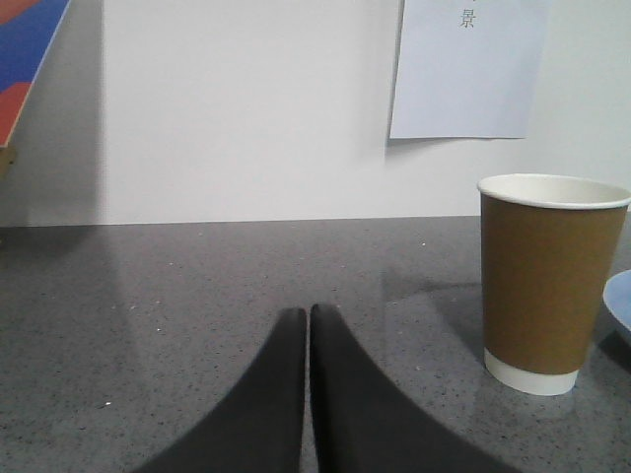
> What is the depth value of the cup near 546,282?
I'd say 28.6 cm.
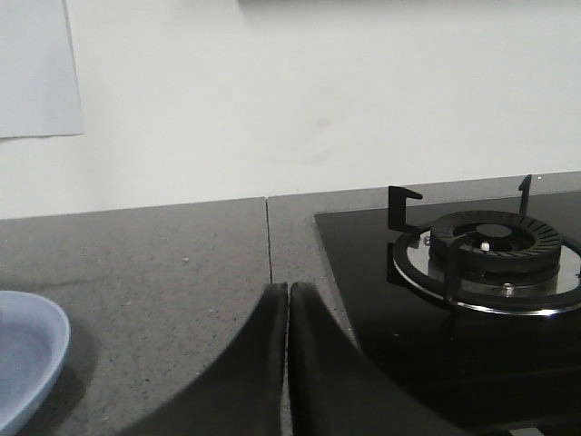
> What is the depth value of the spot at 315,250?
I'd say 48.3 cm.
